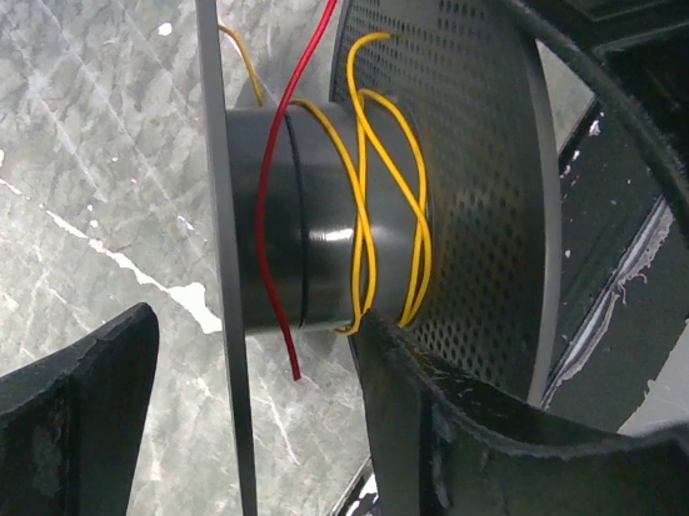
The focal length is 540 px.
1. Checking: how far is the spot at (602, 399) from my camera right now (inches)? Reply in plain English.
From where the picture was taken, the spot at (602, 399) is about 13.1 inches away.
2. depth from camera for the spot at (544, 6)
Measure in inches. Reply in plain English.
Measured from the camera, the spot at (544, 6) is 3.8 inches away.
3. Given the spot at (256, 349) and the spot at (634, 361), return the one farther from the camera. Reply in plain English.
From the camera's viewpoint, the farther of the spot at (256, 349) and the spot at (634, 361) is the spot at (634, 361).
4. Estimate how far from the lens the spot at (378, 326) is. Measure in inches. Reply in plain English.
Measured from the camera, the spot at (378, 326) is 5.0 inches away.
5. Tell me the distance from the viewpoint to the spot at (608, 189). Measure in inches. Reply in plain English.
Seen from the camera, the spot at (608, 189) lies at a depth of 13.3 inches.
